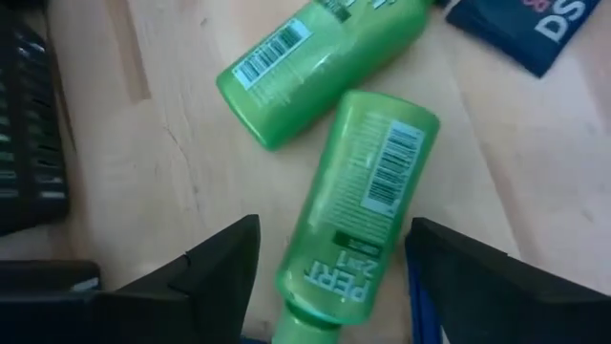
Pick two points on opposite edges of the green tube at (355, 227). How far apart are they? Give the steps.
Actual span ≈ 3.3 cm
Edge pixels: (303, 208), (394, 242)
Apparent span = sqrt((394 - 303)^2 + (242 - 208)^2) = 97 px
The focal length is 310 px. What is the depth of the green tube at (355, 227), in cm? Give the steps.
Depth = focal length * actual span / apparent span = 310 * 3.3 / 97 = 10.5 cm
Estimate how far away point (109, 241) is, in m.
0.15
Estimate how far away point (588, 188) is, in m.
0.12
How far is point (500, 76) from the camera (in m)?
0.13
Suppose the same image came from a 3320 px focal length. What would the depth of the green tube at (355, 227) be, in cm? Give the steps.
Depth = focal length * actual span / apparent span = 3320 * 3.3 / 97 = 112.9 cm
